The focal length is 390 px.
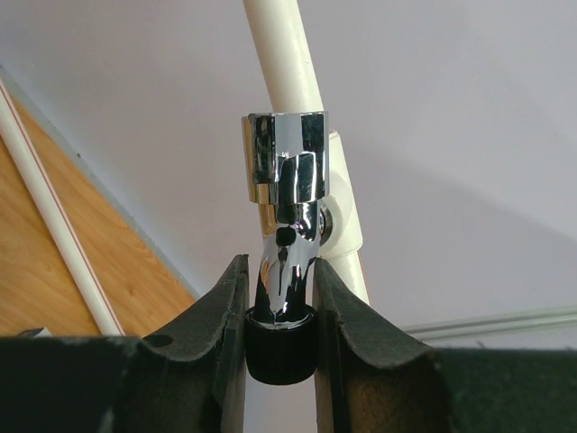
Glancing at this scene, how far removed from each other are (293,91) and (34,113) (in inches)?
18.89

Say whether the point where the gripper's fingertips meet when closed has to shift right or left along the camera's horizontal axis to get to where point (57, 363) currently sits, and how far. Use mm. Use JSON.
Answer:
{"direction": "left", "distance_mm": 18}

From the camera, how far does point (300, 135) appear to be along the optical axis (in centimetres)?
11.3

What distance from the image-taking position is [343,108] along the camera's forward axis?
0.52m

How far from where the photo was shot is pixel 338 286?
0.11m

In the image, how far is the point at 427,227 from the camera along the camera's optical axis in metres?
0.67

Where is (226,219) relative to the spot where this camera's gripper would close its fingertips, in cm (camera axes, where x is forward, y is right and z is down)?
(51.3, -10.3, -1.3)

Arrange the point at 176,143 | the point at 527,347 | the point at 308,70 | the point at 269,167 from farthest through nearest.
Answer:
the point at 527,347, the point at 176,143, the point at 308,70, the point at 269,167

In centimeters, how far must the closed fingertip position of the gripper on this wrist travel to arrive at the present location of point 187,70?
41.1

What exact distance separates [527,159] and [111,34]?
584 mm

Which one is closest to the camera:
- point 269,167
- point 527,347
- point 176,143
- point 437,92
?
point 269,167

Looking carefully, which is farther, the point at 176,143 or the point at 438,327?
the point at 438,327

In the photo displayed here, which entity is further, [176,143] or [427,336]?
[427,336]

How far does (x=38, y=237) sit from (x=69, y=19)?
260 millimetres

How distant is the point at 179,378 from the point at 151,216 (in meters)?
0.66

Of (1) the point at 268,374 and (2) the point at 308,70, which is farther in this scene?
(2) the point at 308,70

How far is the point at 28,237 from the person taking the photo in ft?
1.50

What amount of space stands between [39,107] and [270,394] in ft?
2.42

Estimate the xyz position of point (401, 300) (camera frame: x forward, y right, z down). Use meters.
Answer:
(0.819, 0.238, 0.178)

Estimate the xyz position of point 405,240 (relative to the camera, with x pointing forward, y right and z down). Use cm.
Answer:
(69.3, 20.7, 4.3)

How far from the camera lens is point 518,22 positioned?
1.436ft

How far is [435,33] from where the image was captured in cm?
45.0

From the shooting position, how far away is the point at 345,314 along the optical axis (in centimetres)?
9.2

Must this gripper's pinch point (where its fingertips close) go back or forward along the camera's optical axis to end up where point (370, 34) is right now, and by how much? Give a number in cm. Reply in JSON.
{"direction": "forward", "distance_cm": 30.4}

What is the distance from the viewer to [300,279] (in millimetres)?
116

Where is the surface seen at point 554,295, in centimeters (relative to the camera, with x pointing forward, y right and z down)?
(79.0, 54.6, 16.2)

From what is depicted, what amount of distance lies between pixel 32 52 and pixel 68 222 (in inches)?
8.38
